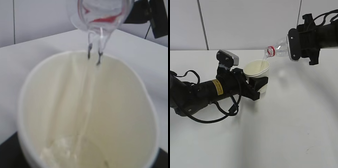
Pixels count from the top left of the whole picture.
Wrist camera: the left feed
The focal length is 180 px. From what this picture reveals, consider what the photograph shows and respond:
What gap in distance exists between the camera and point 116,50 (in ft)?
1.609

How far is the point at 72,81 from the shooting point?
0.399 feet

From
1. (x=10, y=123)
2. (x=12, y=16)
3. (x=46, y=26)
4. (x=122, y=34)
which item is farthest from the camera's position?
(x=122, y=34)

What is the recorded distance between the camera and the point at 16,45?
39.9 centimetres

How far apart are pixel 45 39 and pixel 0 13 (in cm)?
13.3

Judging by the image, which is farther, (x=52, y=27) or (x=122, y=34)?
(x=122, y=34)

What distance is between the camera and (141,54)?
1.657ft

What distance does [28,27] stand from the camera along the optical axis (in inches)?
16.97

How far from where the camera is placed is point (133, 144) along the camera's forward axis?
0.297 ft

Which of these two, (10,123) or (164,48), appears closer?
(10,123)

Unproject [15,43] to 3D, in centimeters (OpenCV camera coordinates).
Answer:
(-16.4, -9.6, 41.8)

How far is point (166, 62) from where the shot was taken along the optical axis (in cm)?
48.4

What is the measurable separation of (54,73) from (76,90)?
27 mm

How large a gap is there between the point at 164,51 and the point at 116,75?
1.668 feet

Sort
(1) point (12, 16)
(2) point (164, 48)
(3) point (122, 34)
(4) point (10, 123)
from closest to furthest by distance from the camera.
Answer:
(4) point (10, 123) < (1) point (12, 16) < (2) point (164, 48) < (3) point (122, 34)

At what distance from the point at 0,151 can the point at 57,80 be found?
0.051 m

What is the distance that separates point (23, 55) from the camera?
14.22 inches

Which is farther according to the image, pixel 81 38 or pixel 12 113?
pixel 81 38

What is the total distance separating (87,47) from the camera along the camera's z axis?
0.469 metres

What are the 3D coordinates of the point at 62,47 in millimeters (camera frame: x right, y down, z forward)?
(-54, -89, 434)

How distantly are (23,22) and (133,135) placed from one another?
0.396m

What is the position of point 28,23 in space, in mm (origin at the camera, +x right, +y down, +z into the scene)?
(-135, -147, 424)

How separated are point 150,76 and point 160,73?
0.140 feet
